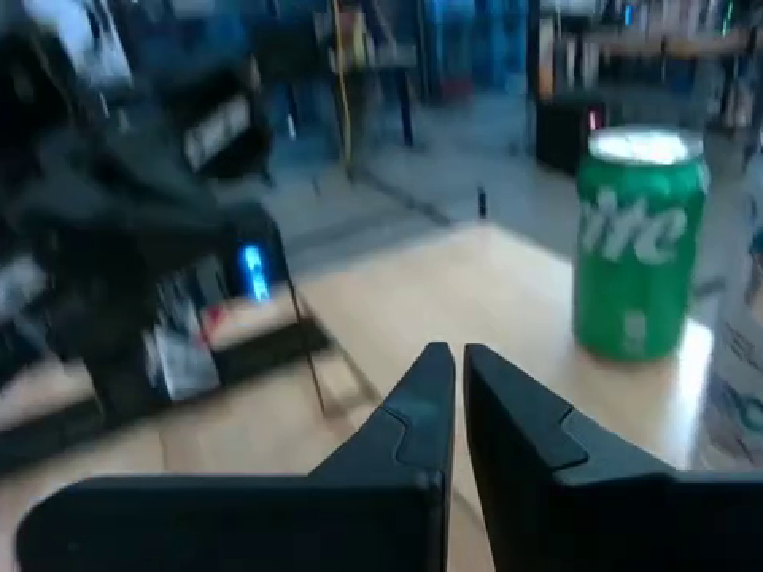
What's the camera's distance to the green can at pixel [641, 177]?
Somewhere near 24.3 centimeters.

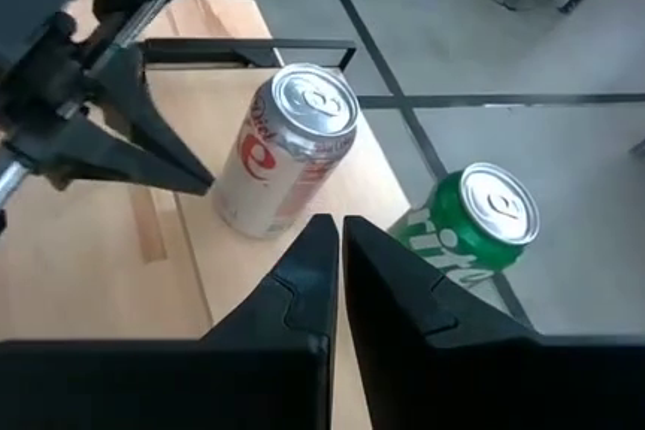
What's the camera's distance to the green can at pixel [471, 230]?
Somewhere near 27.2 centimeters.

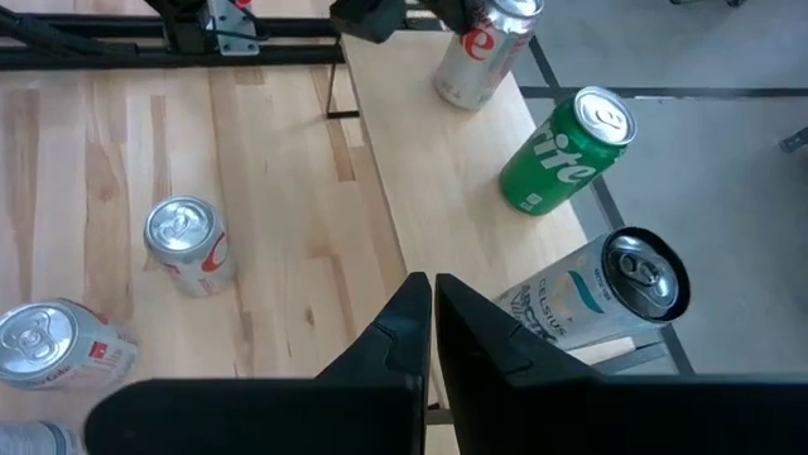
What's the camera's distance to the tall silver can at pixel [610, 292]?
Somewhere near 20.8 centimeters.

